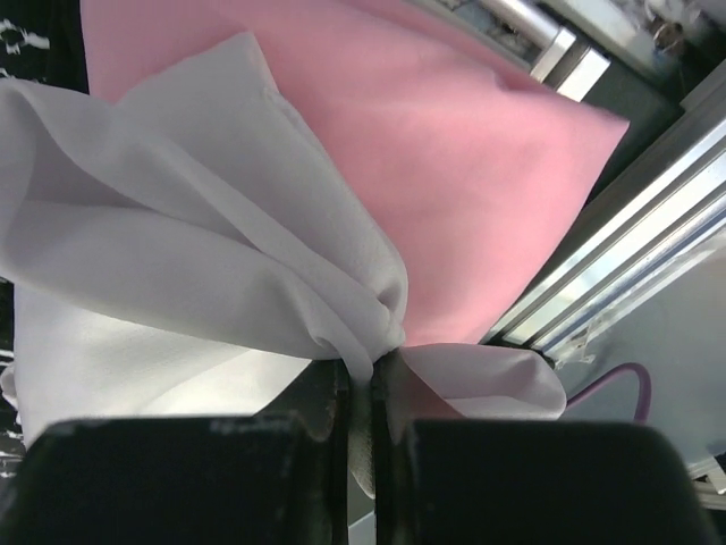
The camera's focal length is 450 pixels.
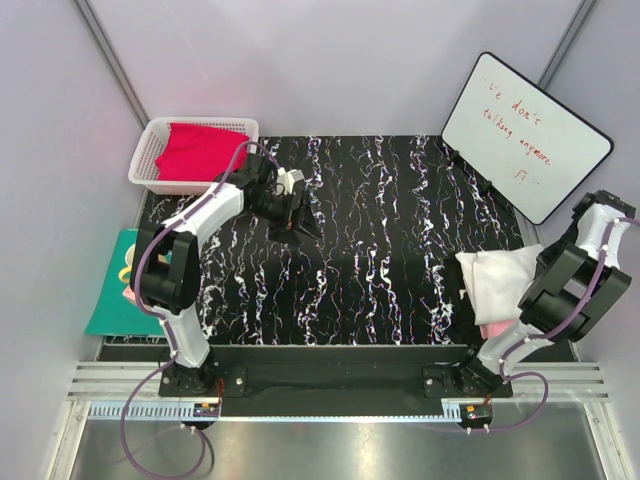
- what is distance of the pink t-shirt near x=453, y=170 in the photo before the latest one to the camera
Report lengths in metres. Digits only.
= 0.166
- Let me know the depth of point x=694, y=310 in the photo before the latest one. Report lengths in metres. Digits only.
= 0.335
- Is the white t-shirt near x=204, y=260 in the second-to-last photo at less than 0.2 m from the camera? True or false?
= true
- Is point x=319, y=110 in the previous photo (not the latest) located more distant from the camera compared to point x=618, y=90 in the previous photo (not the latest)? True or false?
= false
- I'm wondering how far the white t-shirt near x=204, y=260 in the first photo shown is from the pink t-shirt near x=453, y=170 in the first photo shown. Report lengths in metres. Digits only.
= 0.096
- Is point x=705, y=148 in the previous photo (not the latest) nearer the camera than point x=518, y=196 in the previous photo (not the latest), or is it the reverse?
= point x=518, y=196 in the previous photo (not the latest)
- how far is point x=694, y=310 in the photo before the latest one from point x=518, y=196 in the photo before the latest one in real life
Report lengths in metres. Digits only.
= 0.249
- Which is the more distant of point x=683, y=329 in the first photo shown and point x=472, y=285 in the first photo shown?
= point x=683, y=329 in the first photo shown
